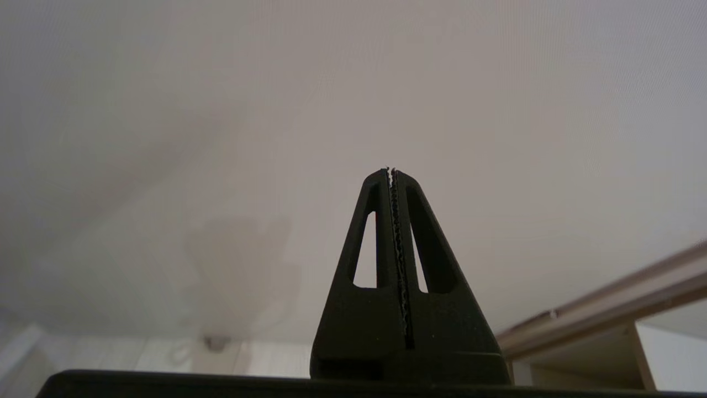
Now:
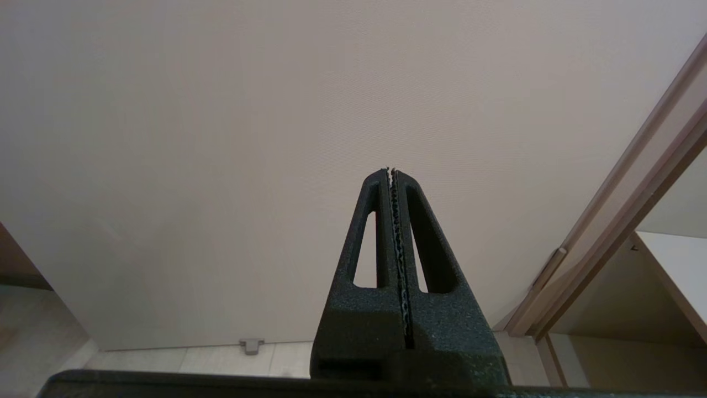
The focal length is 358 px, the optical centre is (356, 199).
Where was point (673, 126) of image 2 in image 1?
out of view
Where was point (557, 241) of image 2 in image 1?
[550, 302]
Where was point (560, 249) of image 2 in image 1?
[551, 312]
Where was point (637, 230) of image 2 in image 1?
[638, 321]
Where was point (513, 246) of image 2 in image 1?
[506, 306]
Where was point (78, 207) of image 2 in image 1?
out of view
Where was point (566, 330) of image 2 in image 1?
[530, 362]
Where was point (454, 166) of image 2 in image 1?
[473, 259]
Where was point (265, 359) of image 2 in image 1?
[230, 355]
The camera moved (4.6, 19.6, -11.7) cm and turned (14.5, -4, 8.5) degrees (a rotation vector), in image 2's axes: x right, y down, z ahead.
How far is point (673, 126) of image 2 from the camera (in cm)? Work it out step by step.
In image 1: out of view, so can't triangulate
Depth by eye ~ 46.7 cm
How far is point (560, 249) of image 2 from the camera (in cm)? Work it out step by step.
In image 1: (551, 312)
Lens distortion: small
Corrected for the turn = (551, 312) rotated by (-14.5, 4, -8.5) degrees = (635, 392)
Disparity in y = 392 - 249 = 143 px
Pixels from centre = 392 - 199 = 193 px
Depth = (focal length * move down - pixels from centre * move ahead) / disparity = (358 * 19.6 - 193 * (-11.7)) / 143 = (7016.8 - (-2258.1)) / 143 = 9274.9 / 143 = 64.9 cm
